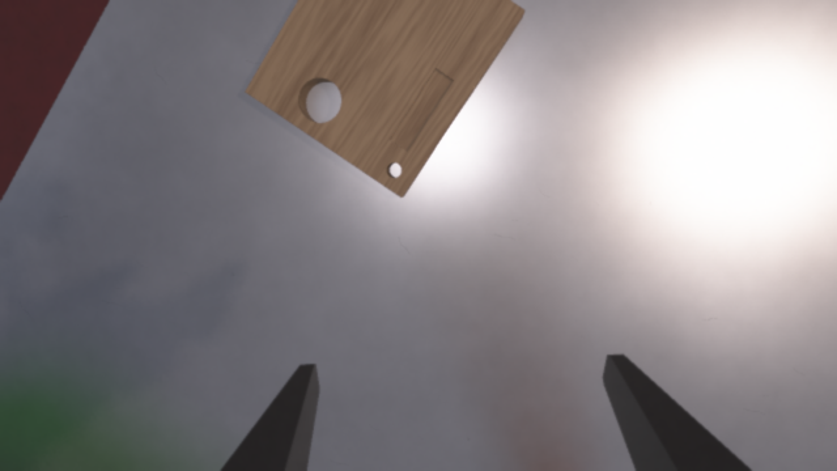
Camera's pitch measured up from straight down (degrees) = 9
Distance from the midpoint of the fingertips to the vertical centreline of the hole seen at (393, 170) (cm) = 8
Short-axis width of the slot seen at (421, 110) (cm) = 2
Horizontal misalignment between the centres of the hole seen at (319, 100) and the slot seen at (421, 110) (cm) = 8
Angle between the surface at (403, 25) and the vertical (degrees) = 90
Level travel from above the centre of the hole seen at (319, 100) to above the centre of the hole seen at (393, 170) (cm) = 8
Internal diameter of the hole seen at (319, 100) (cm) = 4
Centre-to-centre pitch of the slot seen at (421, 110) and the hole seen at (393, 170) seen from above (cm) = 5
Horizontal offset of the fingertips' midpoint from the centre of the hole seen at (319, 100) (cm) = 16
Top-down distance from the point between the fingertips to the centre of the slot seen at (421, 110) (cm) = 10
